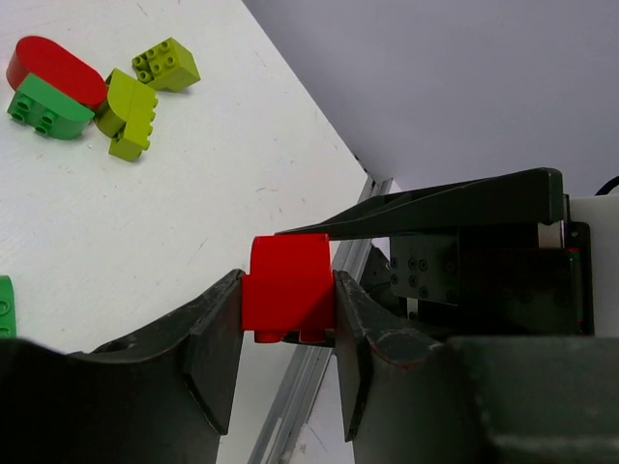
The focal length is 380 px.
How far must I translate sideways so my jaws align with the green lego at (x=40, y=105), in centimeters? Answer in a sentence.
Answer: The arm's lateral step to align the jaws with the green lego at (x=40, y=105) is 18 centimeters left.
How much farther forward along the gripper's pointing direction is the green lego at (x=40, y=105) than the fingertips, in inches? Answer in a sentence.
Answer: The forward offset of the green lego at (x=40, y=105) from the gripper's fingertips along the tool axis is 6 inches.
